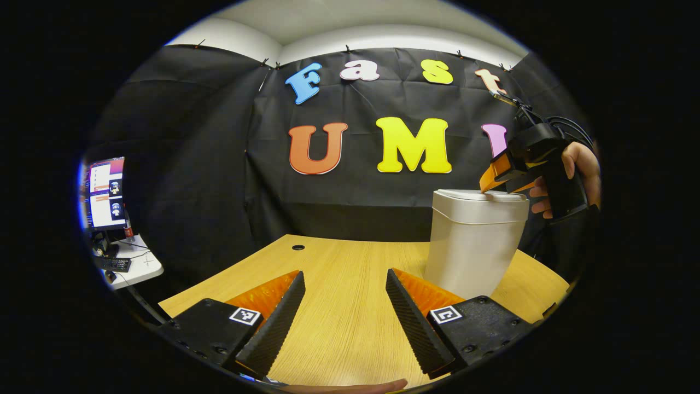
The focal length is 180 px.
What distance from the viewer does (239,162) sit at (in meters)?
0.717

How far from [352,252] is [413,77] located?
0.971 meters

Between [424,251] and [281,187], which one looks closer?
[424,251]

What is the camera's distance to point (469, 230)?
23.0 cm

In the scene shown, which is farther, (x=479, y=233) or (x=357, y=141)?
(x=357, y=141)

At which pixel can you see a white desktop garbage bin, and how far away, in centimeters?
(473, 246), 23.0 centimeters

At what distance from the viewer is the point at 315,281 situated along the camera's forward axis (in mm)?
393

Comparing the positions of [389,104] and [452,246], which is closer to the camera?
[452,246]

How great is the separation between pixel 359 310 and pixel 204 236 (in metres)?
0.709

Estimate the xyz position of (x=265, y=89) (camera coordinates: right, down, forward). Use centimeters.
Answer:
(-46.1, -71.2, 70.5)

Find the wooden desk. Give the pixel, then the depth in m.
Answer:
(339, 307), 0.297 m

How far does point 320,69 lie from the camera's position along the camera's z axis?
67.9cm

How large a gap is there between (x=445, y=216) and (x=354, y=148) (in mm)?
540

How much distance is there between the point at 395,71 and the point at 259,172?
0.909 m

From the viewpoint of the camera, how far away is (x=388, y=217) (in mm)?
707

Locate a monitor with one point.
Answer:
[104, 192]

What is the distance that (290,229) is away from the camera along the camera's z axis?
2.594 ft

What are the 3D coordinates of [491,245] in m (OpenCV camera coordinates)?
(0.251, 0.087, 0.219)

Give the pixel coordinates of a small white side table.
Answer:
(146, 268)

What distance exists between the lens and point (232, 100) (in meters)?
0.579

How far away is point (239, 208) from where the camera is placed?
2.428 ft
